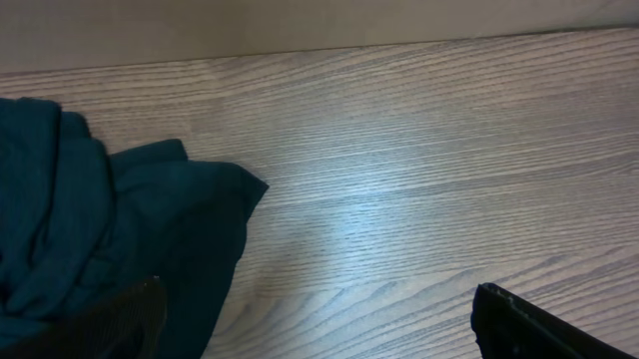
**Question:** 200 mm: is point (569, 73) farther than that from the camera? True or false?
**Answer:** True.

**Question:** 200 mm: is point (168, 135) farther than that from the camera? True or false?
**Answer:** True.

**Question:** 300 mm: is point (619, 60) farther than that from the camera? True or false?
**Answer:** True.

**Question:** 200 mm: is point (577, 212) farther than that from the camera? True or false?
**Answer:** True.

